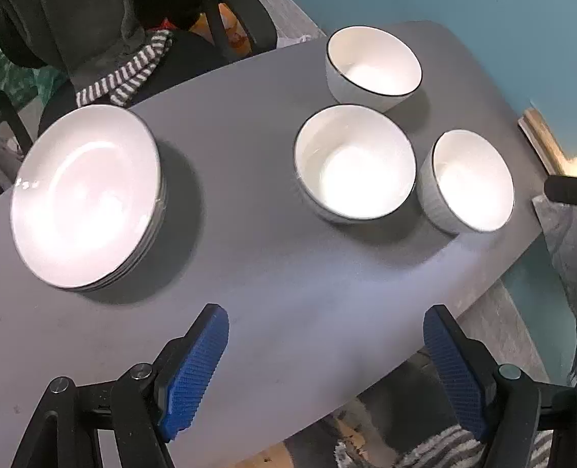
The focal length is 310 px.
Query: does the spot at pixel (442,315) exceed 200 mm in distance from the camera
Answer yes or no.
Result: no
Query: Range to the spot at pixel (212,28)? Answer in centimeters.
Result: 57.4 cm or so.
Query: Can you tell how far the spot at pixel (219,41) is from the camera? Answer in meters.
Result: 0.588 m or so.
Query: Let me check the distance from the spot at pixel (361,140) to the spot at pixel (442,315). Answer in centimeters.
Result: Estimated: 24.3 cm.
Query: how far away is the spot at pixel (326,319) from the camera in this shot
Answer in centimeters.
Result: That's 28.5 cm.
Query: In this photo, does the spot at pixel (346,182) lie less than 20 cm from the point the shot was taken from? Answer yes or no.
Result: no
